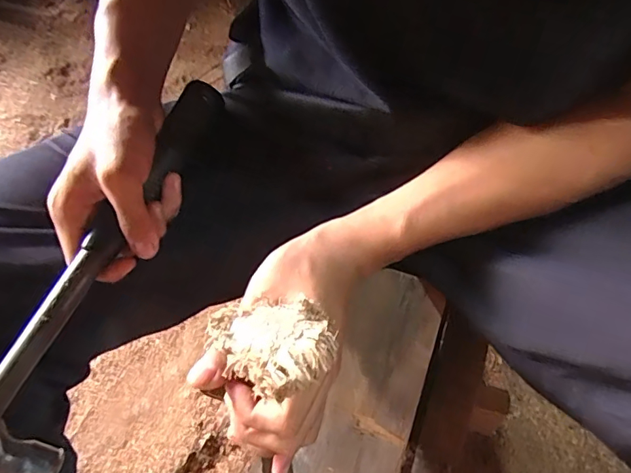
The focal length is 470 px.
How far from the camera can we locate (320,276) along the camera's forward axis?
294mm

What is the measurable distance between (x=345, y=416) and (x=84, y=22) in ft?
3.077

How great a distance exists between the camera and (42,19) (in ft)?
2.976

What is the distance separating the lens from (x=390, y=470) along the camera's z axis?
34.2 centimetres

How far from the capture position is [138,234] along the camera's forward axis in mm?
324

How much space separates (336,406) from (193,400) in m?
0.262

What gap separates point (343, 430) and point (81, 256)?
0.745ft

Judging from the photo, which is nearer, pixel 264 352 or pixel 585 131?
pixel 264 352

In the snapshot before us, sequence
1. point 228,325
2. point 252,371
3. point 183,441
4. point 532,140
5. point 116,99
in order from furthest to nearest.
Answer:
1. point 183,441
2. point 116,99
3. point 532,140
4. point 228,325
5. point 252,371

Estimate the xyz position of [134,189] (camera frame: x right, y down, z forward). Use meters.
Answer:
(-0.121, -0.031, 0.320)

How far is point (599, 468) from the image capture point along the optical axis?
0.466 metres

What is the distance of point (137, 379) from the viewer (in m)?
0.580

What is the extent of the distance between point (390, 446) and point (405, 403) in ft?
0.110

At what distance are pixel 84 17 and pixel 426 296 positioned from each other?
0.932 m

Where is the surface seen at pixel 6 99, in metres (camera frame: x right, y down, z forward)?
(-0.548, -0.242, 0.862)

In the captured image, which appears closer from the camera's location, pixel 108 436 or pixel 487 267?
pixel 487 267

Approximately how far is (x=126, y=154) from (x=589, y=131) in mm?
293

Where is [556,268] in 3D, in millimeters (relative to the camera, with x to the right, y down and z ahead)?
(158, 21, 299)

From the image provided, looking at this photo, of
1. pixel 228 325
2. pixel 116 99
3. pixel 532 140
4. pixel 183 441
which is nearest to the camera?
pixel 228 325

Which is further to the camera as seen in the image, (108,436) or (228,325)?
(108,436)

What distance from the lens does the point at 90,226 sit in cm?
32.9

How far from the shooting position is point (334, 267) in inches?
11.76

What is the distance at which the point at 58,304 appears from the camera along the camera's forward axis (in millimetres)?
316
